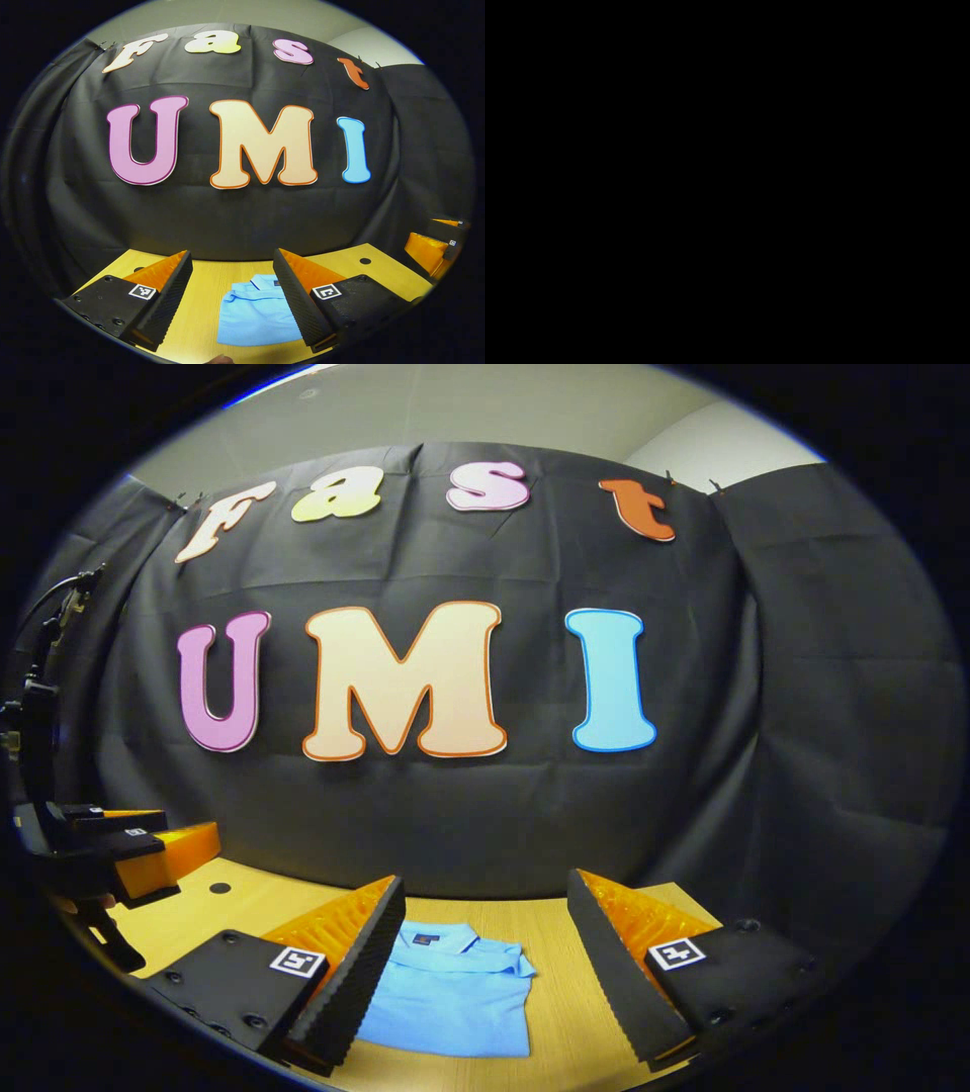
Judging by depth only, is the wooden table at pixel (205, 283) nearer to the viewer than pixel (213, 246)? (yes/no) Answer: yes
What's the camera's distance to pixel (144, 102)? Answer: approximately 398 mm
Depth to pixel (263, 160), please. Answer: approximately 442 mm
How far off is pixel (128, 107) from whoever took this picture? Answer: approximately 384 mm
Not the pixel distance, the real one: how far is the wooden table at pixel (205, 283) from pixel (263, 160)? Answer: approximately 443 mm
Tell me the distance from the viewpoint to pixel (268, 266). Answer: approximately 474 mm
